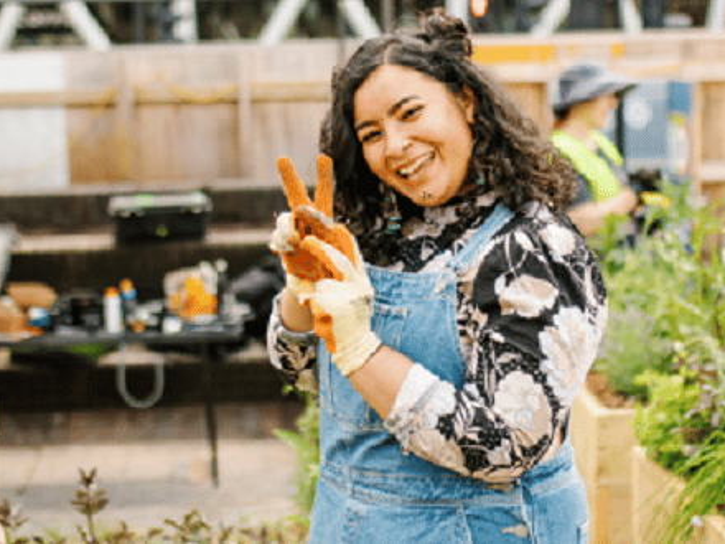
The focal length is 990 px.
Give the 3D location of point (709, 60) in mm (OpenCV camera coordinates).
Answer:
(2583, -1578, 7223)

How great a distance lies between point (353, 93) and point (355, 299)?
0.35m

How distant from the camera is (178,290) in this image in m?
5.37

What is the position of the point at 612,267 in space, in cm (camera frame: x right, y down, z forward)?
(96, -2, 374)

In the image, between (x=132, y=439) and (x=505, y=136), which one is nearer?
(x=505, y=136)

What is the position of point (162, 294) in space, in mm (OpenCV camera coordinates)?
(-1156, 129, 5775)

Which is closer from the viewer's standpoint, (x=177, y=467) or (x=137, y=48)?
(x=177, y=467)

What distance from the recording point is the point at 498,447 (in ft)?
4.22

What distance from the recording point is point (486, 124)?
1493 mm

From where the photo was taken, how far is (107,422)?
19.2 feet

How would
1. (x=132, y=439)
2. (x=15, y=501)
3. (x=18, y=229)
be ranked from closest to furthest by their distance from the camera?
(x=15, y=501) < (x=132, y=439) < (x=18, y=229)

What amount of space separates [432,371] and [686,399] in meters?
1.30

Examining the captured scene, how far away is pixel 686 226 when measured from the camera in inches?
141

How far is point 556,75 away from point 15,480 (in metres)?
4.30

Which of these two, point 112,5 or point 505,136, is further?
point 112,5

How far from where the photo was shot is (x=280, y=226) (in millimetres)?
1401

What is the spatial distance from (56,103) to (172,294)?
2.84 m

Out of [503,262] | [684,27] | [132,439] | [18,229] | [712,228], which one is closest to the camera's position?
[503,262]

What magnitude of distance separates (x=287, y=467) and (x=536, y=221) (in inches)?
147

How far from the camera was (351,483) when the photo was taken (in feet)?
4.91

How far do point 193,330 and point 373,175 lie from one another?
3292mm

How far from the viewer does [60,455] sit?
17.2 feet

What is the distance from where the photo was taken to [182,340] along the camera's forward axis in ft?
15.6
